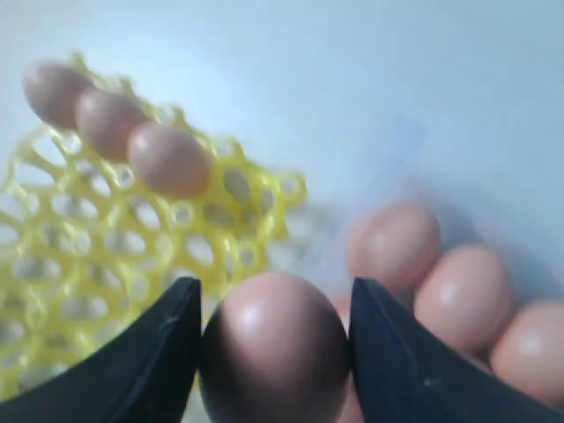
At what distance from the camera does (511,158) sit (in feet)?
0.910

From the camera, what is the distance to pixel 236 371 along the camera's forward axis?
0.100 metres

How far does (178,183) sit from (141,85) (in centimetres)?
13.0

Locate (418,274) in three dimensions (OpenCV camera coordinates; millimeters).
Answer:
(70, 42, 223)

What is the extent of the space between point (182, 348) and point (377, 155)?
0.747ft

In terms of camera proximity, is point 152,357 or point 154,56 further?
point 154,56

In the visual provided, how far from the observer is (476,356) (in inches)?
8.20

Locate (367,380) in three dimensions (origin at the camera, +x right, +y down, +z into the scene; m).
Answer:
(0.020, 0.044, 0.103)

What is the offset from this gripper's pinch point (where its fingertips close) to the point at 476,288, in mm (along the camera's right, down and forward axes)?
(94, 14, 89)

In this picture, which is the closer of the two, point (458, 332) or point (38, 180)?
point (458, 332)

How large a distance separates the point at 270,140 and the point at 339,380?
0.754ft

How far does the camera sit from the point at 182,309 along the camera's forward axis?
97 mm

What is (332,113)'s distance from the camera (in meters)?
0.312

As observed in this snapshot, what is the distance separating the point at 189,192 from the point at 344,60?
0.149 m

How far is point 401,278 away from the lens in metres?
0.225

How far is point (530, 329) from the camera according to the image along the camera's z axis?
202 millimetres

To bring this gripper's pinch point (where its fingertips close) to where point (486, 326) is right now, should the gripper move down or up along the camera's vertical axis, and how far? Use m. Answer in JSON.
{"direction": "down", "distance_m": 0.030}

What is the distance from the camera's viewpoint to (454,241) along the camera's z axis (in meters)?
0.275

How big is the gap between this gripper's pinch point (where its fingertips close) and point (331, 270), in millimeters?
172

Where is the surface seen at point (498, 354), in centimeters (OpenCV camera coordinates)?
(10.0, 7.5, 20.2)

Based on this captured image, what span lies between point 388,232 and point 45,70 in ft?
0.788

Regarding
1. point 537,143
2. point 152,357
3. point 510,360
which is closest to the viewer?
point 152,357

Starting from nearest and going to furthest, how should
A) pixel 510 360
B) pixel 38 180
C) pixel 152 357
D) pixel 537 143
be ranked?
1. pixel 152 357
2. pixel 510 360
3. pixel 537 143
4. pixel 38 180

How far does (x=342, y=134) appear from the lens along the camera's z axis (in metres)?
0.307

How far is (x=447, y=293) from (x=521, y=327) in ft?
0.114

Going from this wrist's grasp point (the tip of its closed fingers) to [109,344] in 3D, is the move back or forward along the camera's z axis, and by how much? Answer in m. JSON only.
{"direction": "back", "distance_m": 0.038}
